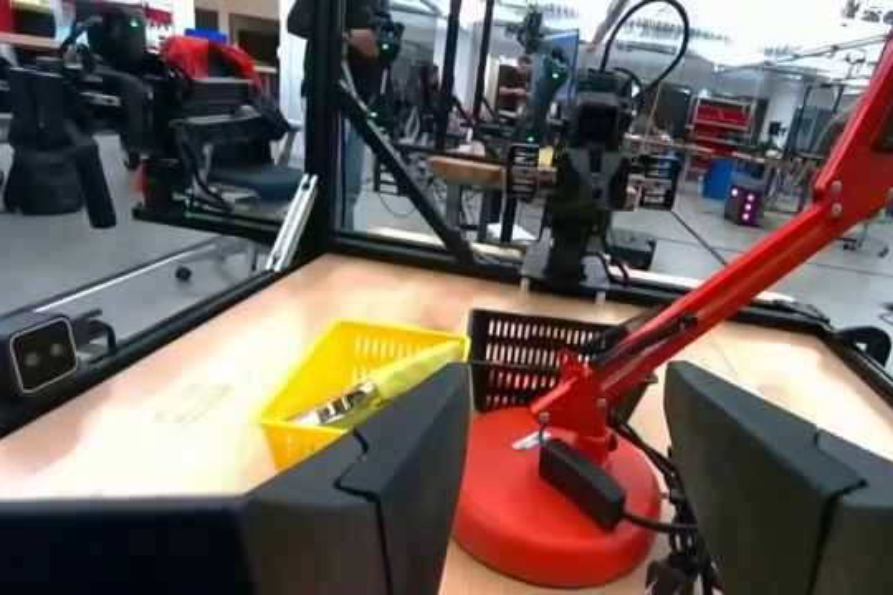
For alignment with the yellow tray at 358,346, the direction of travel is left.
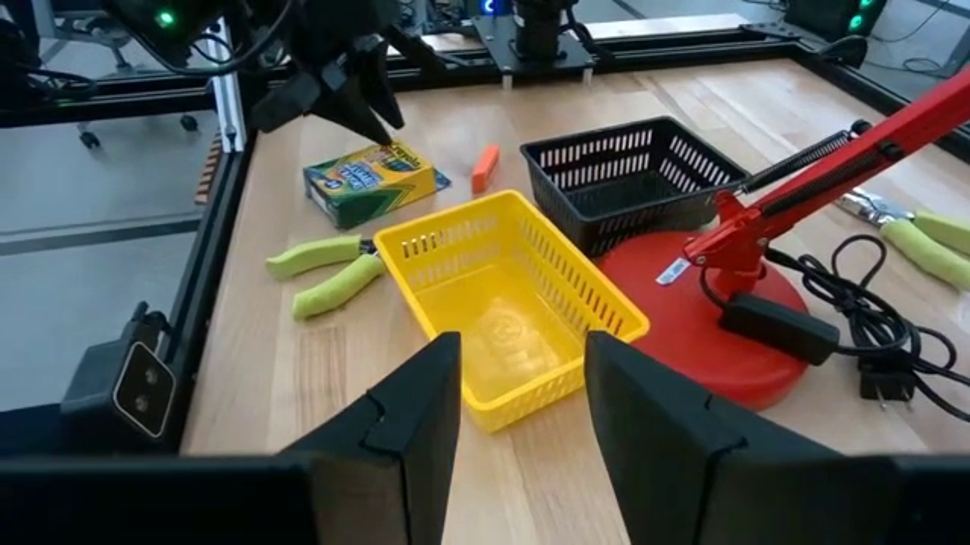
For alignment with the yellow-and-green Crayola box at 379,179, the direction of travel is left.
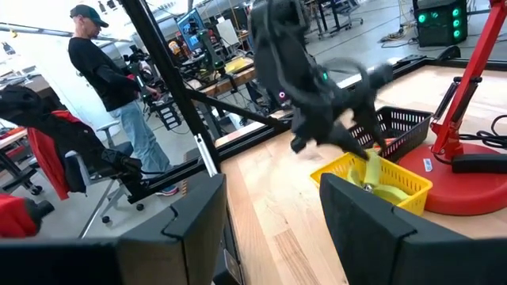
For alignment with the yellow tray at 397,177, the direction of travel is right.
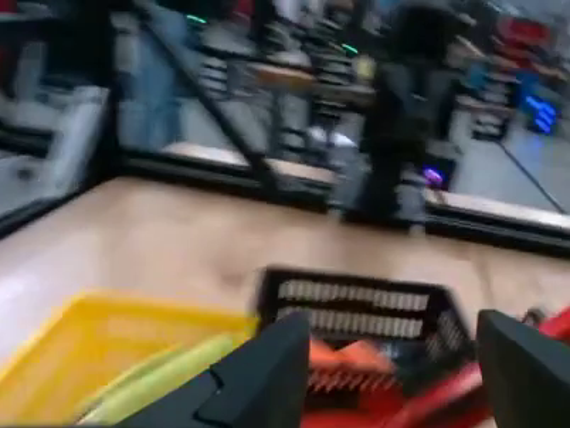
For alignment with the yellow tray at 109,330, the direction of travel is left.
